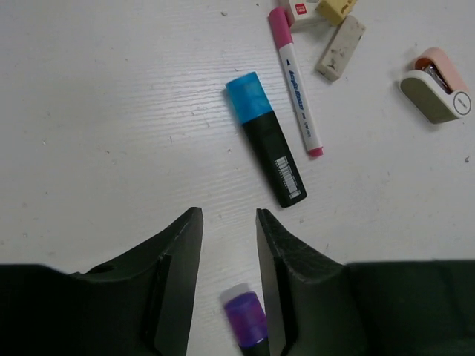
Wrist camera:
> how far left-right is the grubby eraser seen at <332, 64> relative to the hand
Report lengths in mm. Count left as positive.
-82
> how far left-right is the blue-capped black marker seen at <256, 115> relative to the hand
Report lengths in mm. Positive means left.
-19
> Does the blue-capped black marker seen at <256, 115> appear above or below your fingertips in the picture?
above
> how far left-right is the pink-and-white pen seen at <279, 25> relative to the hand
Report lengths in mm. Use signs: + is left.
-38
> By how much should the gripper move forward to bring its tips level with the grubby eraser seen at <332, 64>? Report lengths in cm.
14.1
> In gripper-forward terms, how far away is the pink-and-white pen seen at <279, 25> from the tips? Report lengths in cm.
15.9
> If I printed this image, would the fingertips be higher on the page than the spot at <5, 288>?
yes
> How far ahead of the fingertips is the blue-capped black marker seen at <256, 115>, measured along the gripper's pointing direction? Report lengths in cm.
9.2
